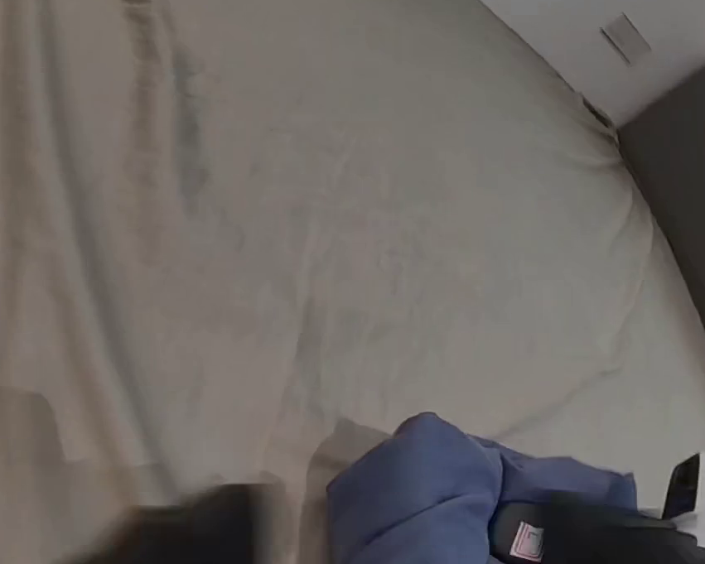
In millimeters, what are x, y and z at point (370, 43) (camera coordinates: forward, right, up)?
(496, 16, 273)

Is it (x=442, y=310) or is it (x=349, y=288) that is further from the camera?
(x=442, y=310)

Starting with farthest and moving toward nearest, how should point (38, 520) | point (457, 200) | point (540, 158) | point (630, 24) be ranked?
point (630, 24)
point (540, 158)
point (457, 200)
point (38, 520)

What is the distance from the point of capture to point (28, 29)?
218 millimetres

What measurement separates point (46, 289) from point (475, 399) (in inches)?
10.03

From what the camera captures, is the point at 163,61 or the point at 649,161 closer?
the point at 163,61

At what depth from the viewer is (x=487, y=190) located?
0.479m

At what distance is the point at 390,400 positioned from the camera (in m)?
0.256

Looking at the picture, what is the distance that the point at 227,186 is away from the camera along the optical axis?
0.859ft

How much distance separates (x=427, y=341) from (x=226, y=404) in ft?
0.480

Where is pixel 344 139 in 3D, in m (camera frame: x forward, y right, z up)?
(0.359, -0.008, 0.111)

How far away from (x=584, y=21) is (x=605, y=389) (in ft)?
4.127

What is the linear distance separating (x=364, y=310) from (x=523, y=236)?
27.3 cm

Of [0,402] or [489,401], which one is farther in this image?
[489,401]

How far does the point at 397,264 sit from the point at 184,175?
151 millimetres

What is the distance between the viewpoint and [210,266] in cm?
23.0

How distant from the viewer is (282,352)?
0.231 meters

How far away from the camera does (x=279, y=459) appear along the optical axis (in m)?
0.199

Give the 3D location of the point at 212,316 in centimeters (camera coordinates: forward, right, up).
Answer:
(21.7, -6.6, -1.6)

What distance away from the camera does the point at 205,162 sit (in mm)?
260

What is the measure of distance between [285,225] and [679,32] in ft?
5.163

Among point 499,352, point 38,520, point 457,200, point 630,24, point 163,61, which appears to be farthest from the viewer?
point 630,24

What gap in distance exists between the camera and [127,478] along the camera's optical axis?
0.157 meters
